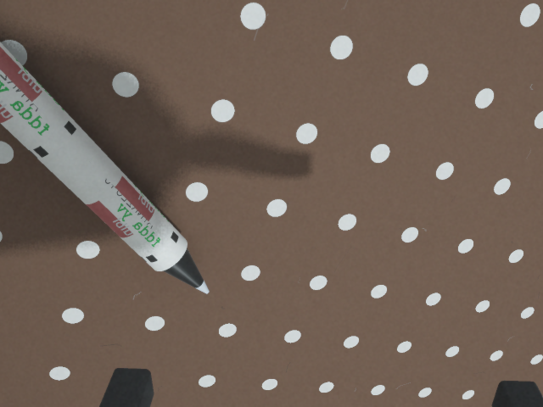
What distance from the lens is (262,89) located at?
191 millimetres

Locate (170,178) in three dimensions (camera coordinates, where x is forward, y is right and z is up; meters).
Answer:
(0.201, -0.041, 0.010)

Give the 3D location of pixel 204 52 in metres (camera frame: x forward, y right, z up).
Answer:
(0.179, -0.024, 0.055)

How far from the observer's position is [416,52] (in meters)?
0.198

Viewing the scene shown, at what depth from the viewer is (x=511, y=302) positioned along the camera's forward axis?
11.51 inches

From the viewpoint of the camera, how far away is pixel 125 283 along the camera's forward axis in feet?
0.727

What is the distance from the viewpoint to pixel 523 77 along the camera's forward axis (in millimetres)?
216

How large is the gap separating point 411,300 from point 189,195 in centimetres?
14.1

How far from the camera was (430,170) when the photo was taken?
0.229m

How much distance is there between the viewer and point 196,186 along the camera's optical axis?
20.5 cm

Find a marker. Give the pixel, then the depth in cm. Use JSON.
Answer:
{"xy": [52, 136], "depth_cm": 16.4}

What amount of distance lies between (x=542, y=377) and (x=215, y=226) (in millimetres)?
273

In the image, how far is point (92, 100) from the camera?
7.03 inches

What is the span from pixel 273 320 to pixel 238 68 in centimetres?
13.1
